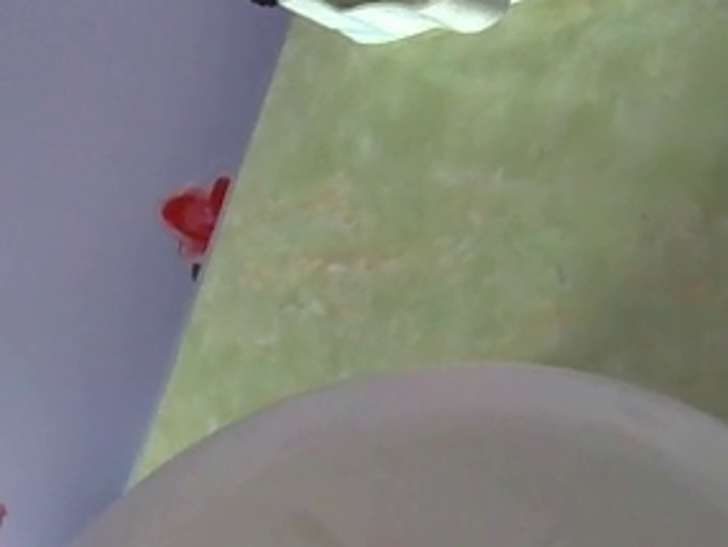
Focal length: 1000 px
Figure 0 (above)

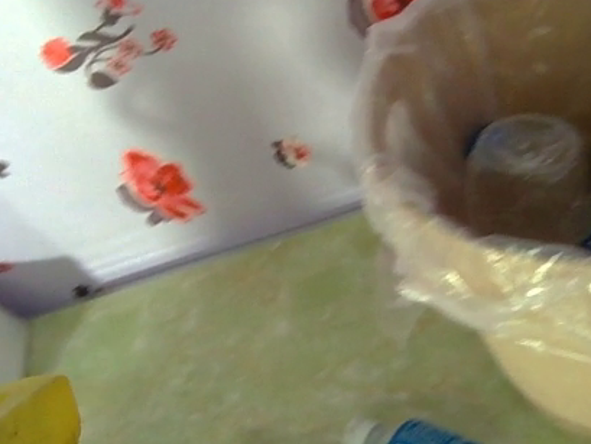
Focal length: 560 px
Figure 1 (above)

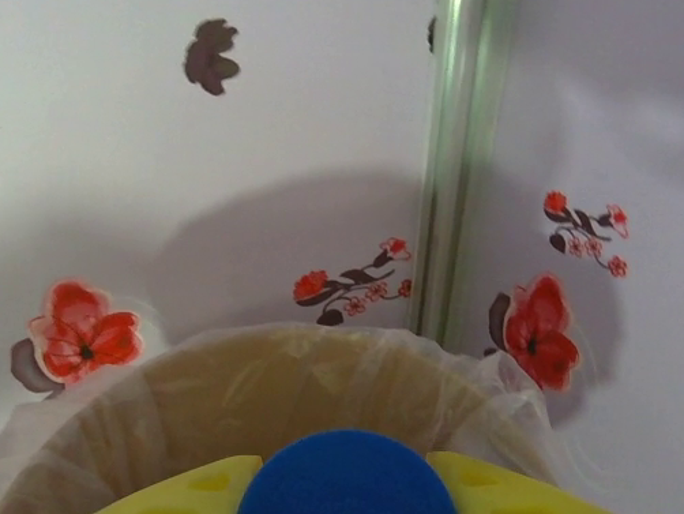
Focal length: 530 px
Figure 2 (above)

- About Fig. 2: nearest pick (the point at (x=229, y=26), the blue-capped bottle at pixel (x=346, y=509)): blue-capped bottle at pixel (x=346, y=509)
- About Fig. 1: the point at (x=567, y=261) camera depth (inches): 7.7
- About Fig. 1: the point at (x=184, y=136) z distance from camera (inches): 23.1
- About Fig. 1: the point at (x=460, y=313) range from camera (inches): 10.0
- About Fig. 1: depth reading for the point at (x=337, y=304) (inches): 22.9
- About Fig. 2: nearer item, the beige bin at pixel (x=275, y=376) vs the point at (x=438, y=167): beige bin at pixel (x=275, y=376)
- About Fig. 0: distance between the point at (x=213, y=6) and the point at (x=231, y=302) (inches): 8.8
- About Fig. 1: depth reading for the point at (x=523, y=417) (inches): 17.4
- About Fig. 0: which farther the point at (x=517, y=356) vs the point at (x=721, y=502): point at (x=517, y=356)
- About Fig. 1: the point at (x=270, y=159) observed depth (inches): 24.1
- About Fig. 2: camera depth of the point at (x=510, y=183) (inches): 14.7
